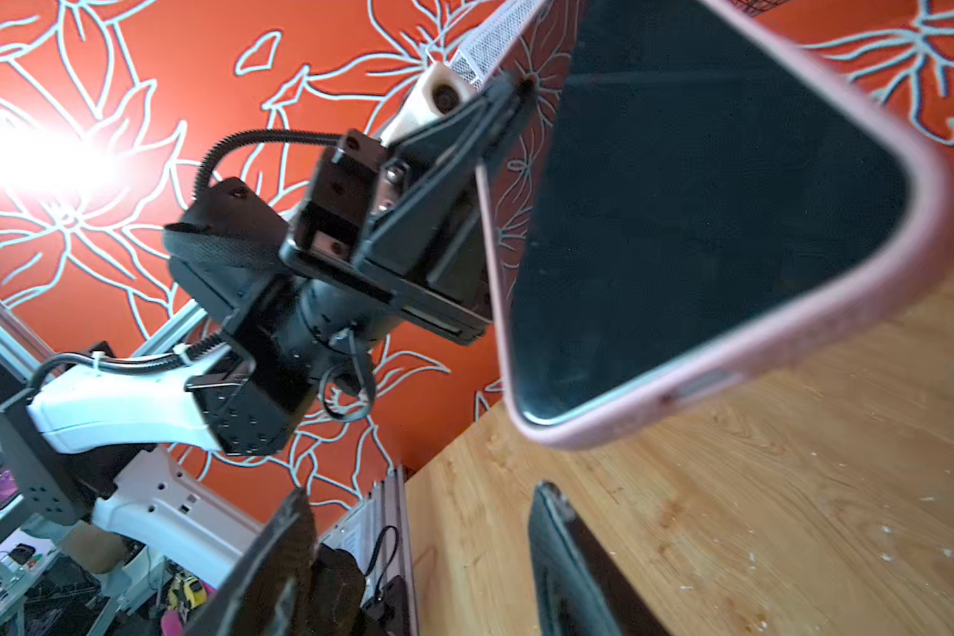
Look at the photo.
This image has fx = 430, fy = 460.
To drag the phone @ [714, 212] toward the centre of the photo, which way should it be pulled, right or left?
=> left
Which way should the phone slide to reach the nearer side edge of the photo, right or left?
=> right
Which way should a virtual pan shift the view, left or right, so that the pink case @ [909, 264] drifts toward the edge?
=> left
